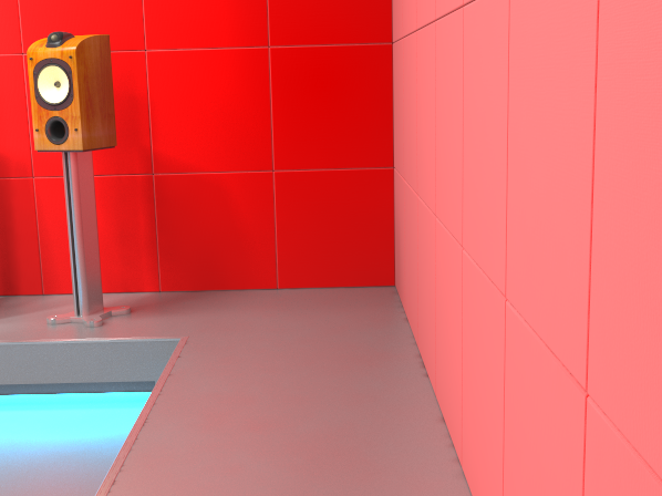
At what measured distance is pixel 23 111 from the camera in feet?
13.2

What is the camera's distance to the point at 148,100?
4.02 metres

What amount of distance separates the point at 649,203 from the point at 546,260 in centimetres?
42

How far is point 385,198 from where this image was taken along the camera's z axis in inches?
161

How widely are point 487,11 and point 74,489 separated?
70.1 inches

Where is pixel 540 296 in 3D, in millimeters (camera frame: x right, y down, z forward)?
(287, 66, 1349)

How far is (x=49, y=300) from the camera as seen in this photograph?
13.3 ft

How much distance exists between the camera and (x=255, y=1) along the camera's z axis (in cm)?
396

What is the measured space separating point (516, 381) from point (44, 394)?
8.17ft

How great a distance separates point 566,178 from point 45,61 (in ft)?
8.75

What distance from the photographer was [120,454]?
90.8 inches

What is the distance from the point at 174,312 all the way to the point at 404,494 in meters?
1.89

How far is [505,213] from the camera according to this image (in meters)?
1.60

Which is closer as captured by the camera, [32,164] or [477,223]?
[477,223]

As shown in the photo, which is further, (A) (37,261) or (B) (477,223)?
(A) (37,261)

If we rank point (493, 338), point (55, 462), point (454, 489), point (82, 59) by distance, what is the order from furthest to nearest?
point (82, 59) → point (55, 462) → point (454, 489) → point (493, 338)

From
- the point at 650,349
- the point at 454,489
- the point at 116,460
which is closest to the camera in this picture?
the point at 650,349

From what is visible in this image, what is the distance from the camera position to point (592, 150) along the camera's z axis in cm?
108

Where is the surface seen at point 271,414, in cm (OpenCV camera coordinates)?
(-16, 44, 258)

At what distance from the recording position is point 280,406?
264 cm

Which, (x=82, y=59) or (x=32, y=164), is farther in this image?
(x=32, y=164)

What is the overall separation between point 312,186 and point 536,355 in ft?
9.05

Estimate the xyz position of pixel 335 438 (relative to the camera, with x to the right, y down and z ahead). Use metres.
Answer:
(0.01, 0.47, 2.39)
